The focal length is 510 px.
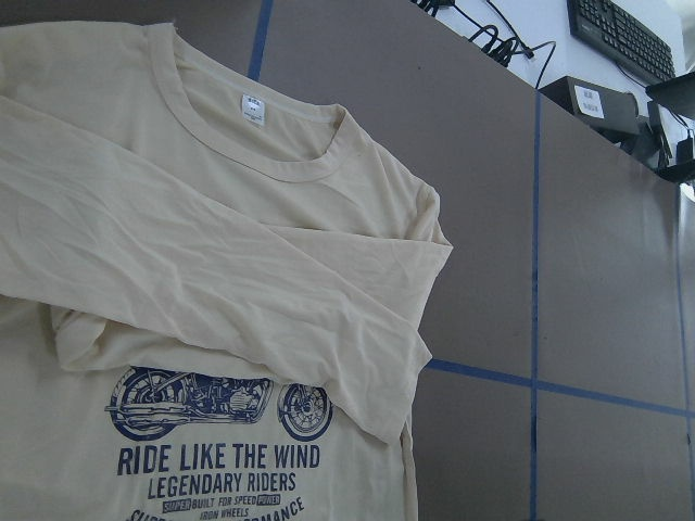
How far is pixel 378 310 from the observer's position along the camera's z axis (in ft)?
1.523

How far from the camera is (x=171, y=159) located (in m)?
0.382

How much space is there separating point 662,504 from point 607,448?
161 mm

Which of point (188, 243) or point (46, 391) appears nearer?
point (46, 391)

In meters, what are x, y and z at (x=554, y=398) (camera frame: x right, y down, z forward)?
(0.248, 0.163, 0.608)

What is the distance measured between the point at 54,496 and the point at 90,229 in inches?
6.53

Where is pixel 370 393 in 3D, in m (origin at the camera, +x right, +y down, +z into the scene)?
(0.020, 0.114, 0.443)

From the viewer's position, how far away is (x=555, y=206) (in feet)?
2.237

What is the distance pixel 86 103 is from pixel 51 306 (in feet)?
0.477

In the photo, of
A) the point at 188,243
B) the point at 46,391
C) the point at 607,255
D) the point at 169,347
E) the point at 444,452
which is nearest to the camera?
the point at 46,391

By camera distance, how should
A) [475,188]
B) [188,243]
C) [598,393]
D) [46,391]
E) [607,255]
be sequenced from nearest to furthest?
[46,391], [188,243], [475,188], [598,393], [607,255]

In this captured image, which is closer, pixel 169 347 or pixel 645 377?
pixel 169 347

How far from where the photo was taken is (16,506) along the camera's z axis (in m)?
0.289

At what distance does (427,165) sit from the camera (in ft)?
1.799

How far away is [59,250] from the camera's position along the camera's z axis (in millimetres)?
319

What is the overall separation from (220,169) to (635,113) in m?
0.948

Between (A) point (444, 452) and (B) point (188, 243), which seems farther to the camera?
(A) point (444, 452)

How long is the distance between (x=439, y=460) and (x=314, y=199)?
0.907 ft

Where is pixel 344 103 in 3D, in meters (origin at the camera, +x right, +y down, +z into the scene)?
(-0.003, -0.157, 0.494)

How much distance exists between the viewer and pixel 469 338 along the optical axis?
1.773ft

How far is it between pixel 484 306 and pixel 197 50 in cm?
38.5

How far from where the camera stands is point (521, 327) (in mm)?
595

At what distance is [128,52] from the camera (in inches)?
14.81
